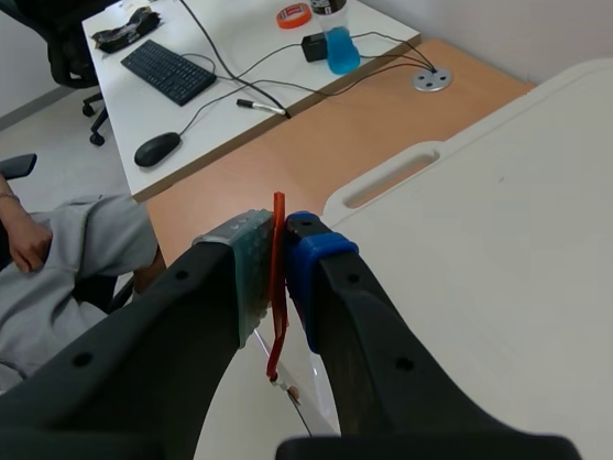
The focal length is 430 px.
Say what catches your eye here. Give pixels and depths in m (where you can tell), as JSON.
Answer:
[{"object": "thin orange handle", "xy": [280, 287]}, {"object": "seated person", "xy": [62, 263], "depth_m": 1.055}, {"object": "keyboard", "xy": [170, 70], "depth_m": 1.113}]

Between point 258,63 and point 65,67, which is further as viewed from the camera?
point 65,67

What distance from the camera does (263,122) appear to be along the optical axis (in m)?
0.88

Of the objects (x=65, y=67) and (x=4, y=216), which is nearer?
(x=4, y=216)

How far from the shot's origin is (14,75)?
277.3 centimetres

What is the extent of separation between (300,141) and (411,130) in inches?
8.20

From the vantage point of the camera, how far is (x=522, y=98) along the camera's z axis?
0.41 metres

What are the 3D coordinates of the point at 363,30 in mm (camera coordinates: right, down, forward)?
(133, -465, 980)

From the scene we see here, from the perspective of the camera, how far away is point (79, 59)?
2.17 metres

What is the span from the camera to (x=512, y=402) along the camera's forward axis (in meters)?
0.27

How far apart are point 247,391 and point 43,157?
2753 millimetres

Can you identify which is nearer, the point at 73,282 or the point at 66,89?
the point at 73,282

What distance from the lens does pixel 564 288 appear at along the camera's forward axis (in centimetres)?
29.6

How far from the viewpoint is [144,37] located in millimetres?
1335

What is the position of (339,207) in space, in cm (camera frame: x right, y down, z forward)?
(3.1, -2.1, 40.2)

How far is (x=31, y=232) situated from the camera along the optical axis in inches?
40.60

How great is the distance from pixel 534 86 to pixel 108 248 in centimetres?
103.7

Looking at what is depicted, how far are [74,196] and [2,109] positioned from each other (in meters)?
1.23
